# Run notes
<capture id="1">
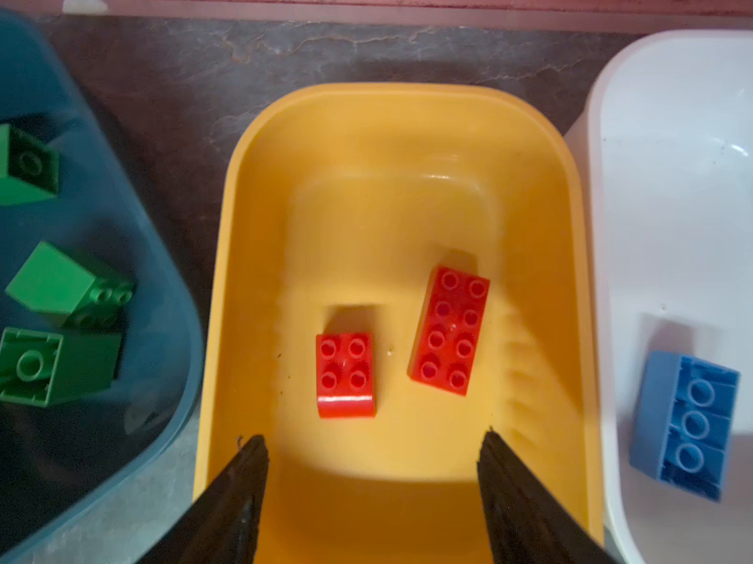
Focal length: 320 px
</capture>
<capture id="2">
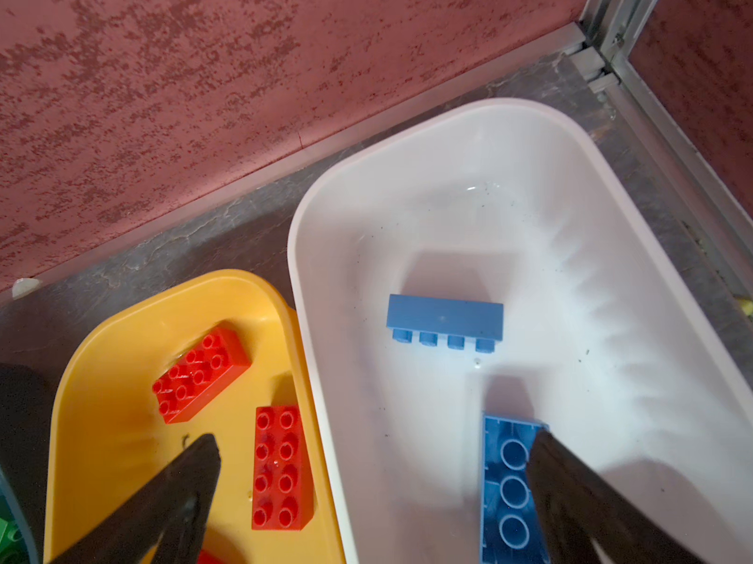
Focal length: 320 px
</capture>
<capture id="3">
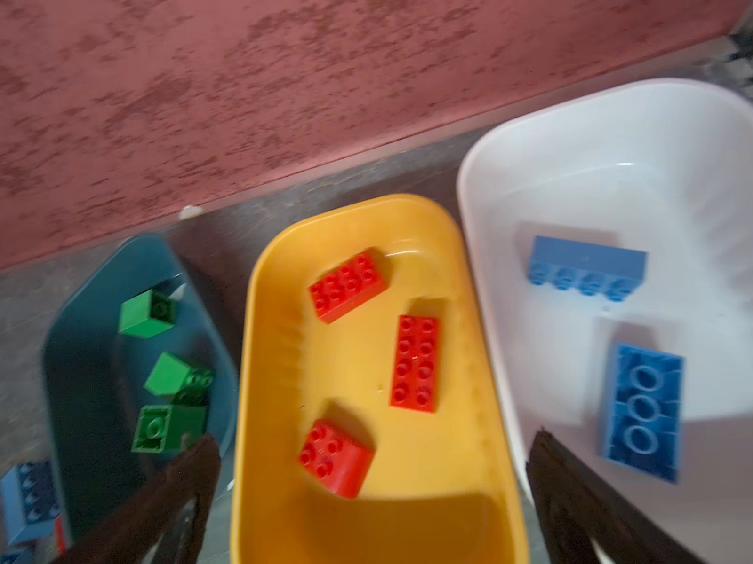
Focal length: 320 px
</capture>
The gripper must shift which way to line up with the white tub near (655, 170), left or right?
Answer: right
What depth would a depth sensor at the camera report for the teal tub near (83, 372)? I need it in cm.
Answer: about 32.2 cm
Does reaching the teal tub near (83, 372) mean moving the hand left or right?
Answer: left
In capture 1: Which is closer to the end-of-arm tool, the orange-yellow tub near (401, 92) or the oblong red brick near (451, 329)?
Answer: the oblong red brick
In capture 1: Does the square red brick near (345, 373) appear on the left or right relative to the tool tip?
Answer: left
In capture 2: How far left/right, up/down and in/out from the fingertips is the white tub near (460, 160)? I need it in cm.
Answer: right: 6.1 cm, up: 5.7 cm, forward: 14.6 cm
